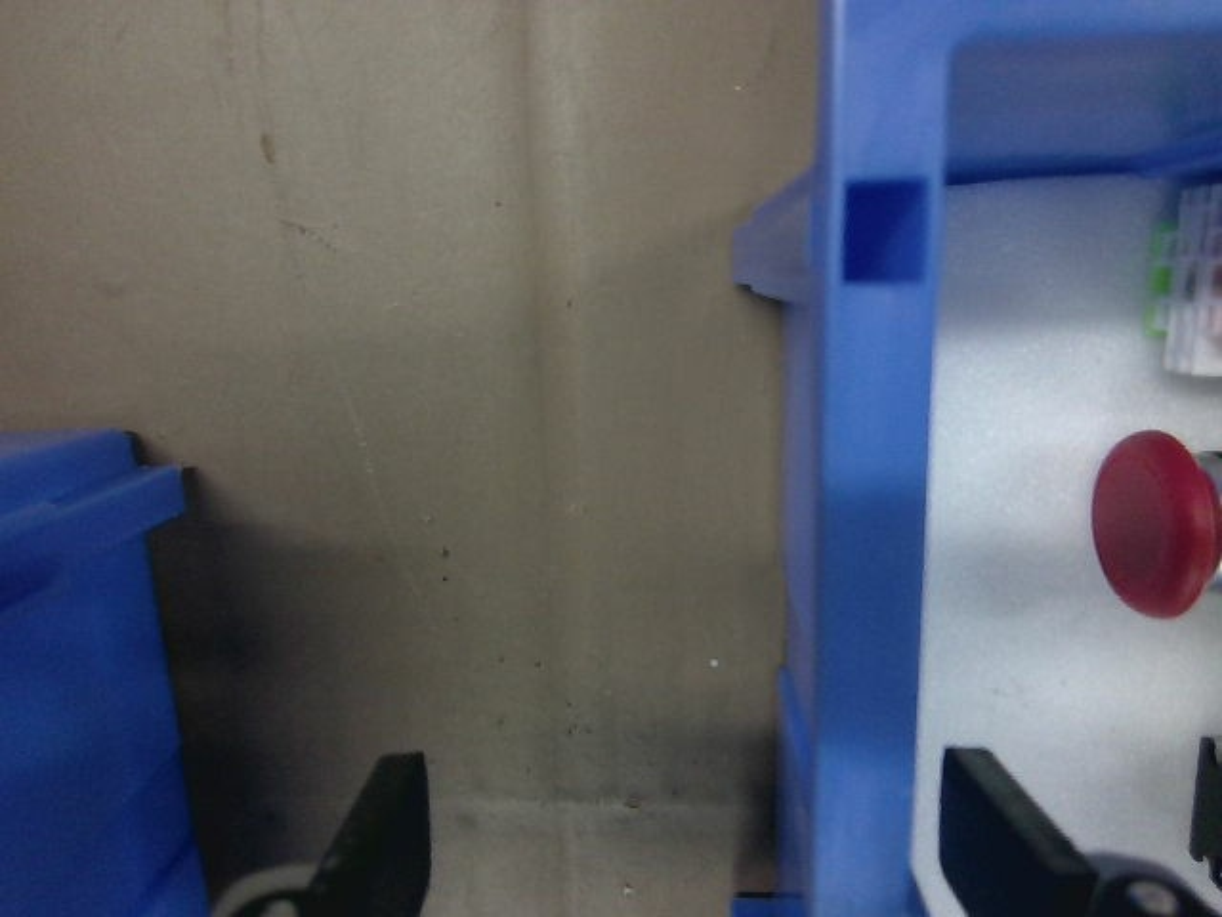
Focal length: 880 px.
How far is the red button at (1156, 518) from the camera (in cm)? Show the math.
Actual size ≈ 4.4 cm
Opposite edges: (1156, 430), (1156, 618)
Size in pixels = 618 - 430 = 188 px
Distance = focal length * actual size / size in pixels = 880 * 4.4 / 188 = 20.6 cm
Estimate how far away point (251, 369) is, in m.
0.233
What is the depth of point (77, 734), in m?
0.210
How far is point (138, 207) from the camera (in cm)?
22.6
